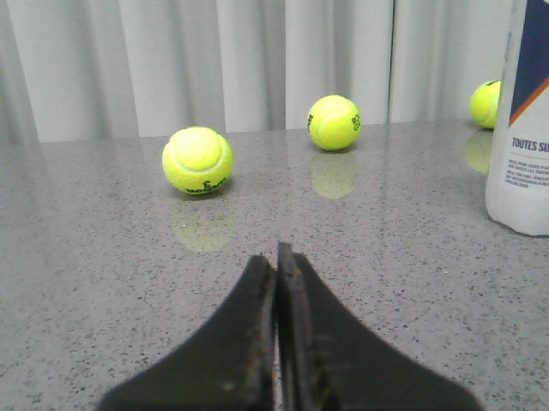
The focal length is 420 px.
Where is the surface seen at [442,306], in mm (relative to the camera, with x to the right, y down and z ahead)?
(95, 68, 242)

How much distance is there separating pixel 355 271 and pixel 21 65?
559 millimetres

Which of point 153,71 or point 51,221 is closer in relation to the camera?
point 51,221

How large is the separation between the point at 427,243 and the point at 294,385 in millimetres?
247

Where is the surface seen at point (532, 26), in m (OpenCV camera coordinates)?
(0.156, -0.098, 0.257)

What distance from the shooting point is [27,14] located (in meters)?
0.555

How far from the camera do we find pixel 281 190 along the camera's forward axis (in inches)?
16.43

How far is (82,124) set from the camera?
642 millimetres

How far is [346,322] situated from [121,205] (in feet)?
1.210

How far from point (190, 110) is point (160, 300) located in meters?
0.429

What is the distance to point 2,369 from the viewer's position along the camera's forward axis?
8.75 inches

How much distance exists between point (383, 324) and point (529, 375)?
0.229 ft

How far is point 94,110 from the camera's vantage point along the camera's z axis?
25.18 inches

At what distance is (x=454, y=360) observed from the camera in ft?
0.674

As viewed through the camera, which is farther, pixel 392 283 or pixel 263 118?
pixel 263 118

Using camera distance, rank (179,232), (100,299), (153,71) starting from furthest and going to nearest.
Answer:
1. (153,71)
2. (179,232)
3. (100,299)

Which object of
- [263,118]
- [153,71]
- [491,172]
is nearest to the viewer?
[491,172]

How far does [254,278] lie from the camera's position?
0.331 feet

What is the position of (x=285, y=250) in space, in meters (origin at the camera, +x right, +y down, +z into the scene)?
(0.003, 0.018, 0.118)

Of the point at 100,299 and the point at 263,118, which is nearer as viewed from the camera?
the point at 100,299

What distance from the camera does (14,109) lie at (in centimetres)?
63.4

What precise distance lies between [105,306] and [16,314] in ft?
0.184

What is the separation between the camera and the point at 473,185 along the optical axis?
1.304 ft
